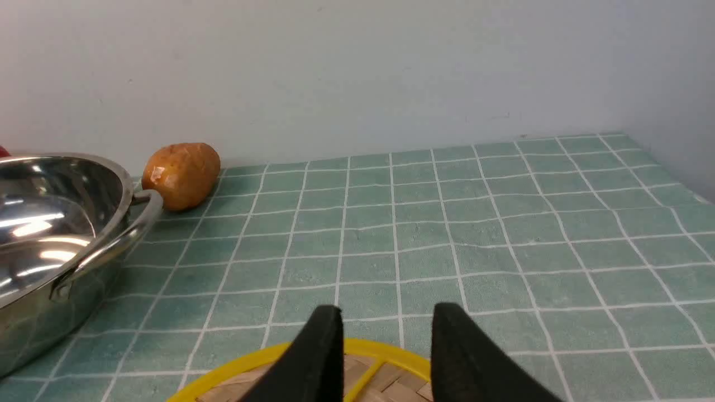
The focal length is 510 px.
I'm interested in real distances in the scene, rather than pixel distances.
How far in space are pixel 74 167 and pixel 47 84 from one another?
0.156m

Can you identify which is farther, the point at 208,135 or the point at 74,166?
the point at 208,135

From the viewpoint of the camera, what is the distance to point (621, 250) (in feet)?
1.215

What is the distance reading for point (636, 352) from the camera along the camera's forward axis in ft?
0.954

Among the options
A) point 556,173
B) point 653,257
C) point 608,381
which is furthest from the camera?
point 556,173

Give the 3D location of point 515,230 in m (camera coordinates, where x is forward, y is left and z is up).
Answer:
(0.405, -0.126, -0.019)

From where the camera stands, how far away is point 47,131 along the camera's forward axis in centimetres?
55.4

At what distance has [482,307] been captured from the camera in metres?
0.335

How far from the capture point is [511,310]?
32.9cm

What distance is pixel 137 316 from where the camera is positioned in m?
0.364

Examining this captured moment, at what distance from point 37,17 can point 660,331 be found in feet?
1.883

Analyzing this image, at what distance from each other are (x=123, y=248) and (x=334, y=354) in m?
0.289

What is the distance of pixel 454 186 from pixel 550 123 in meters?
0.144

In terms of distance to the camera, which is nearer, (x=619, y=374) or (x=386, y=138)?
(x=619, y=374)

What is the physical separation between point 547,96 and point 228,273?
1.176 feet

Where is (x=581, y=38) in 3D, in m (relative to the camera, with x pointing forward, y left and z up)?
(0.484, -0.213, 0.160)

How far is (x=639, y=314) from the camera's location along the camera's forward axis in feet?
1.035

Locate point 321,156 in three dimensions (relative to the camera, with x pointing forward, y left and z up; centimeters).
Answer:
(56.4, 4.0, 5.5)

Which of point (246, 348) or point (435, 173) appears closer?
point (246, 348)

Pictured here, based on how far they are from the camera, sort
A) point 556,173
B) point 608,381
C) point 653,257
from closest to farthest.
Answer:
1. point 608,381
2. point 653,257
3. point 556,173

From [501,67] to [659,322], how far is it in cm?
28.7

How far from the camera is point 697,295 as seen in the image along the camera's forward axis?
323mm

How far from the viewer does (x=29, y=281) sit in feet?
1.379
